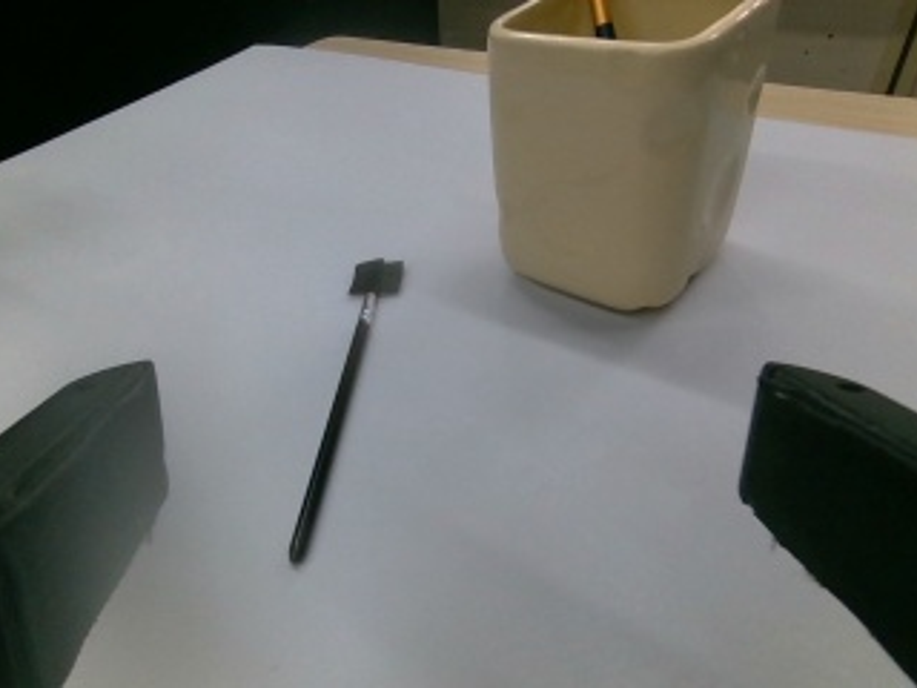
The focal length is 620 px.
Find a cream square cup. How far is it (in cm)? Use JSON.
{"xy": [623, 150], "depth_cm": 20.8}
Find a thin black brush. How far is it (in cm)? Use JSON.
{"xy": [339, 408], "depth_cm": 24.5}
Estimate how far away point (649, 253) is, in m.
0.23
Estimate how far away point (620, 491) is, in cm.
20.1
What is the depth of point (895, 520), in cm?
6.1
